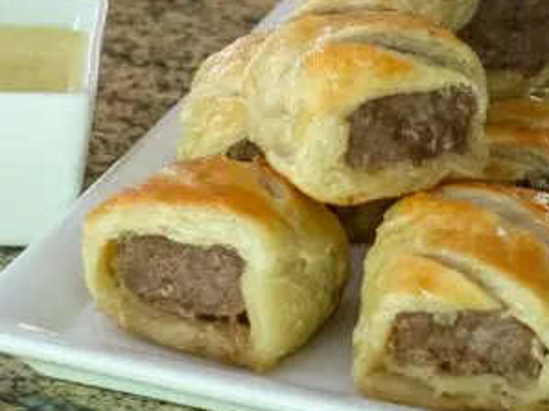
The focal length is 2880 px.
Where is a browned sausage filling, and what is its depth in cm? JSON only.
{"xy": [465, 345], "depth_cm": 56.8}
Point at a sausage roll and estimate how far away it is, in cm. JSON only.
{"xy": [216, 260], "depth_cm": 58.2}
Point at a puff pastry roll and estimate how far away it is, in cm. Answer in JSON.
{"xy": [485, 303], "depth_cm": 56.3}
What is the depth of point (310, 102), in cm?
59.3
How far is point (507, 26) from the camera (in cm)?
64.0
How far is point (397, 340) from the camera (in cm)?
57.1
